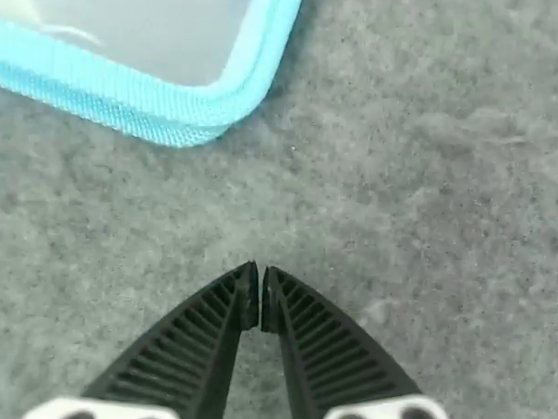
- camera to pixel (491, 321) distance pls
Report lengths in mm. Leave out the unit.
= 146
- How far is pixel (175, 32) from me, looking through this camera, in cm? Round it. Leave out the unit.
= 14
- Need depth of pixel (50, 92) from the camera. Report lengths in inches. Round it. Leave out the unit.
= 5
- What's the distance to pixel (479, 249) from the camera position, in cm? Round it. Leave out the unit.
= 15
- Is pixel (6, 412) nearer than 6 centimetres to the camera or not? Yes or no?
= No
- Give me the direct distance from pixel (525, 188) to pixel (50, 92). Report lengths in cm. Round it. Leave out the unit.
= 16
